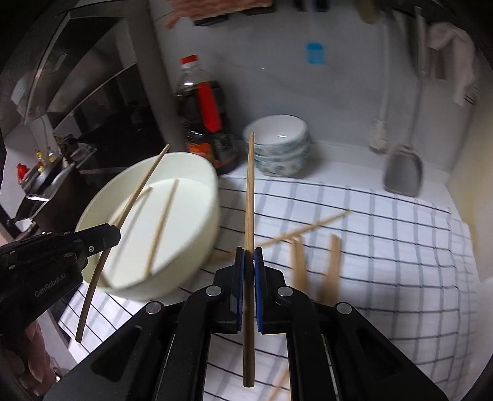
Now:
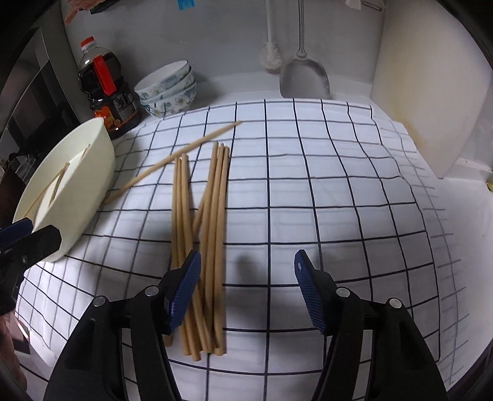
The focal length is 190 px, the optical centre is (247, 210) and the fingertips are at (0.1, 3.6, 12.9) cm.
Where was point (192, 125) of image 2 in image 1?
[304, 201]
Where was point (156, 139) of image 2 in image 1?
[266, 204]
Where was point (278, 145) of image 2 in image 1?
[378, 245]
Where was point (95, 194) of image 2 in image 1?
[206, 250]
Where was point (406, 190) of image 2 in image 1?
[455, 298]
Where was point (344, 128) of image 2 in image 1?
[427, 232]
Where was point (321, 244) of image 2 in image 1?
[392, 340]
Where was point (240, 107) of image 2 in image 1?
[350, 193]
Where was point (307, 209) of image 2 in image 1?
[390, 313]
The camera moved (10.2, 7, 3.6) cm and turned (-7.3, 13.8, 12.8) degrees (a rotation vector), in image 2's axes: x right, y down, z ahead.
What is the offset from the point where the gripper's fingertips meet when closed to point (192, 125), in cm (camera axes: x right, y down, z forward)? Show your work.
Match in image 1: (304, 201)
Lens distortion: too large to triangulate
Estimated depth ≈ 27.8 cm
Right of the camera ≈ -9.0 cm
Down from the camera ≈ -13.8 cm
From the fingertips = (right, down, depth) − fingertips = (-9.0, -13.8, 27.8) − (0.1, 3.6, 12.9) = (-9.1, -17.4, 14.9) cm
Between the fingers? no
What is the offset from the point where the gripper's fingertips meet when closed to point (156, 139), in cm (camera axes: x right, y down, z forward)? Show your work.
Match in image 1: (266, 204)
Lens distortion: too large to triangulate
Estimated depth ≈ 27.7 cm
Right of the camera ≈ -15.3 cm
Down from the camera ≈ -11.9 cm
From the fingertips = (right, down, depth) − fingertips = (-15.3, -11.9, 27.7) − (0.1, 3.6, 12.9) = (-15.4, -15.5, 14.8) cm
Between the fingers? no
